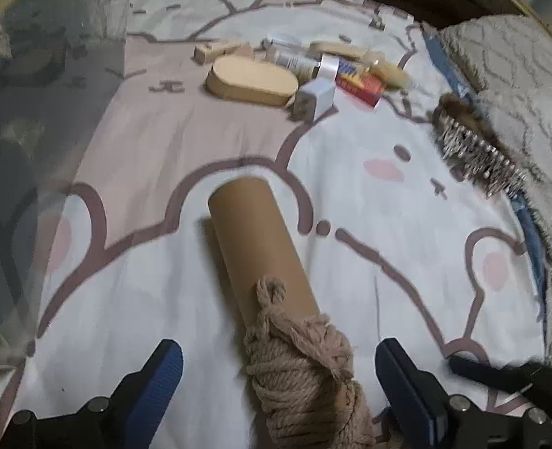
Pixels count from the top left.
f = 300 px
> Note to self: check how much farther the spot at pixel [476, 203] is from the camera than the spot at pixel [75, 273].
11.6 centimeters
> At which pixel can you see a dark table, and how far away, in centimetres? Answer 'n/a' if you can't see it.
n/a
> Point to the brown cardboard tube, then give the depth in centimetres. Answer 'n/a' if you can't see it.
[252, 243], 15.4 centimeters
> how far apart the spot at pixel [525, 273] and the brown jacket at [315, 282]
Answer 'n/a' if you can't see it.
n/a
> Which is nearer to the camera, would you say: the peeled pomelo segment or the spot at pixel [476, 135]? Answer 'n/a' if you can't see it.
n/a
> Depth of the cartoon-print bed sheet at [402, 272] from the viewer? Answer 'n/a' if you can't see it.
21.6 centimeters
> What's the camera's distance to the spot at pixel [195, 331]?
16.2 centimeters
